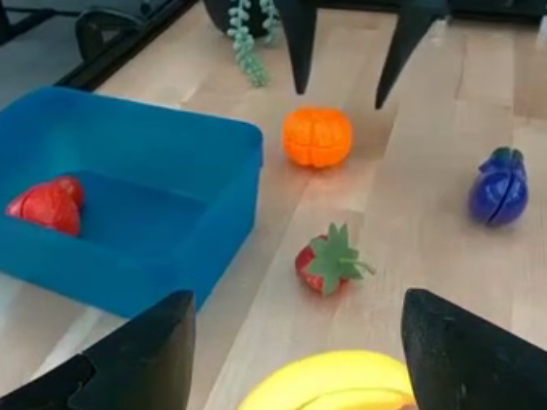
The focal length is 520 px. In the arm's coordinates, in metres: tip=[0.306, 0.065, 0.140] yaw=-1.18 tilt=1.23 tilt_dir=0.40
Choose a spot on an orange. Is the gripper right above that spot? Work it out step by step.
Orange: at (317, 136)
Where the gripper would land: below the image
Error right in the image ≈ 0.032 m
Error up in the image ≈ 0.256 m
Image right, in the arm's axes = (cos(yaw), sin(yaw)) = (cos(-1.18), sin(-1.18)) = (0.381, -0.925)
Image up, in the arm's axes = (-sin(yaw), cos(yaw)) = (0.925, 0.381)
Move = error right × image right + error up × image up = 0.032 × (0.381, -0.925) + 0.256 × (0.925, 0.381) = (0.249, 0.068) m
Target = tip + move = (0.306, 0.065) + (0.249, 0.068) = (0.555, 0.133) m
Distance to move = √(0.249² + 0.068²) = 0.258 m
Lined up (within 0.02 m)? 0.258 ≥ 0.02, so no
